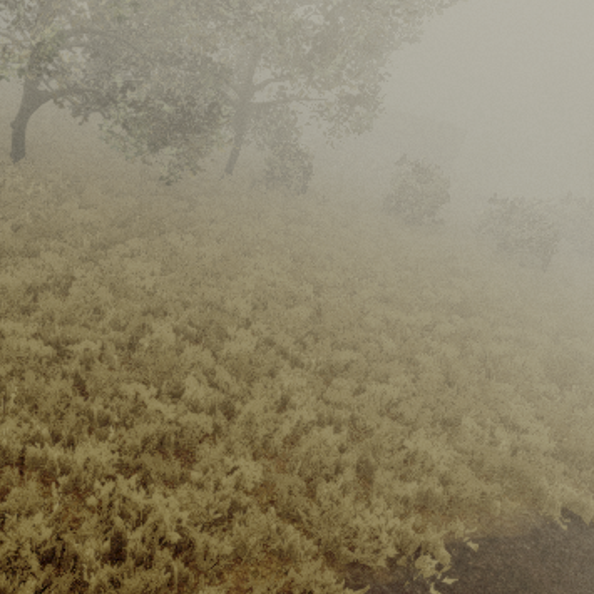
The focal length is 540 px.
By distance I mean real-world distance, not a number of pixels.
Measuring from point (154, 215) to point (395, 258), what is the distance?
8.26 meters

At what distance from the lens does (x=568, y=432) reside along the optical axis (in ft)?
32.1

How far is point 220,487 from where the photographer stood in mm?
6386

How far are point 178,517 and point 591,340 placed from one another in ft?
47.6

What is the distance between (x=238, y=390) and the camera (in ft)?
26.5

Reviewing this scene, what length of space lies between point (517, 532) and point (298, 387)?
372 cm

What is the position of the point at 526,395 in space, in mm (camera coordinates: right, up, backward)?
(4692, -2033, -11409)

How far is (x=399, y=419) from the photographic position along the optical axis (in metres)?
9.16

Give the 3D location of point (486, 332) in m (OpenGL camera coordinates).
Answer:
(4.66, -0.87, -13.69)

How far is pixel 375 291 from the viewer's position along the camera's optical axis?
14.6 meters

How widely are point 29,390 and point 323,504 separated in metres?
4.07

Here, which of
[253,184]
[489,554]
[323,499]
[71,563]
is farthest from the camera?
[253,184]

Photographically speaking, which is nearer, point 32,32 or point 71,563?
point 71,563

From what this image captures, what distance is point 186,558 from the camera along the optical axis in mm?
5608

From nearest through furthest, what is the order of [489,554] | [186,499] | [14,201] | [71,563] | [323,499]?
[71,563]
[186,499]
[323,499]
[489,554]
[14,201]

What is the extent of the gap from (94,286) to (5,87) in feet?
88.9

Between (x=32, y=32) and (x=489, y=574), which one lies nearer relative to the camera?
(x=489, y=574)

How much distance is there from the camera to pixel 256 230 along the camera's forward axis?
16.4 metres

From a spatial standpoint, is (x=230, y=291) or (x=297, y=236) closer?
(x=230, y=291)

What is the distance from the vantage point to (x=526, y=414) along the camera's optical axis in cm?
1046
